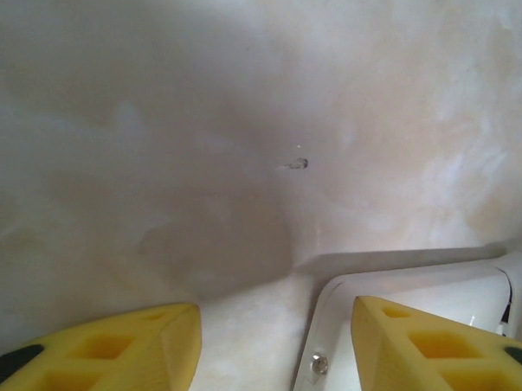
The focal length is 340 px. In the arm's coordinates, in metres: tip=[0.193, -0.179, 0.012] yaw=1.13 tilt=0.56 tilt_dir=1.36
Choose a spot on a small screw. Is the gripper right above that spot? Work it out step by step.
Small screw: at (319, 365)
Where the gripper would land: (265, 302)
Gap right in the image ≈ 0.013 m
Gap up in the image ≈ -0.020 m
Image right, in the arm's axes = (cos(yaw), sin(yaw)) = (cos(1.13), sin(1.13)) = (0.427, 0.904)
Image up, in the arm's axes = (-sin(yaw), cos(yaw)) = (-0.904, 0.427)
Move = gap right × image right + gap up × image up = 0.013 × (0.427, 0.904) + (-0.020) × (-0.904, 0.427) = (0.024, 0.003) m
Goal = tip + move = (0.193, -0.179) + (0.024, 0.003) = (0.217, -0.176) m
Distance to move = √(0.024² + 0.003²) = 0.024 m
Lined up (within 0.02 m)? 0.024 ≥ 0.02, so no
